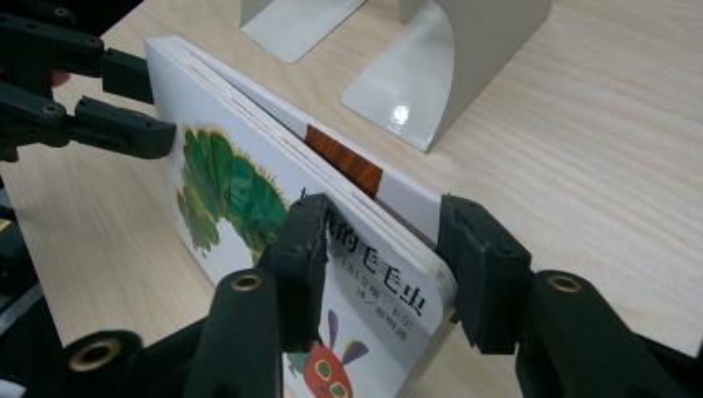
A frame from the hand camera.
(1) From where the camera is, is the spot at pixel (x=599, y=68) the more distant one compared to the spot at pixel (x=27, y=325)?
Solution: no
(2) From where the camera is, is the spot at pixel (x=184, y=312) the more distant one compared to the spot at pixel (x=133, y=35)?
Solution: no
(3) Any idea how far the spot at pixel (x=133, y=35) is from the spot at pixel (x=494, y=95) (cm)?
Solution: Looks like 38.2 centimeters.
(4) Need depth of the spot at pixel (x=531, y=73) from the camera. Measure in cm.
Solution: The spot at pixel (x=531, y=73) sits about 23.9 centimeters away.
(5) Is the spot at pixel (x=494, y=95) out past 20 centimeters from the camera?
Solution: yes
(6) How far does the camera sit from the spot at pixel (x=158, y=246) (cm)?
Solution: The depth is 26.0 centimeters.
